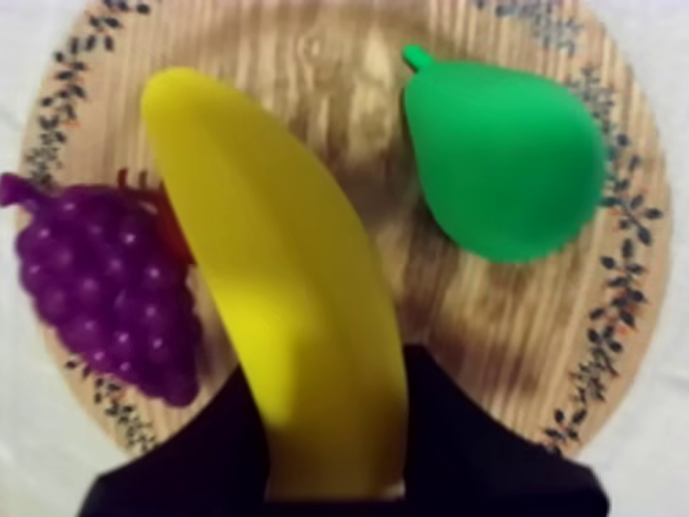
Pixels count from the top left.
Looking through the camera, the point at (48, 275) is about 20.3 cm away.
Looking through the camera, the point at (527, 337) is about 23.8 cm away.
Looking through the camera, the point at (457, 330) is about 24.5 cm away.
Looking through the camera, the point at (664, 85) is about 20.5 cm away.
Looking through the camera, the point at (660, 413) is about 24.1 cm away.
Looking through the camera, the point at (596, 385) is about 23.1 cm away.
